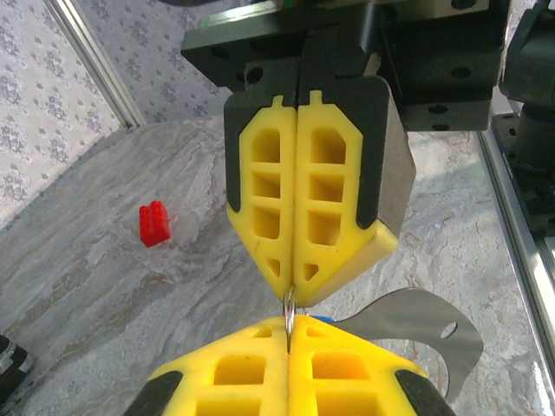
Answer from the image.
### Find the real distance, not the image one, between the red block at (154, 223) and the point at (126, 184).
7.1 inches.

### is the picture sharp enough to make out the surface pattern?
yes, it's fairly clear and the grey veining on the surface shows up well.

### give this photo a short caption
two yellow robot grippers meeting over a marbled surface

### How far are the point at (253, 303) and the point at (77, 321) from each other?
7.9 inches.

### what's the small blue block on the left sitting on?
it's red, not blue, and it's on a grey marbled surface

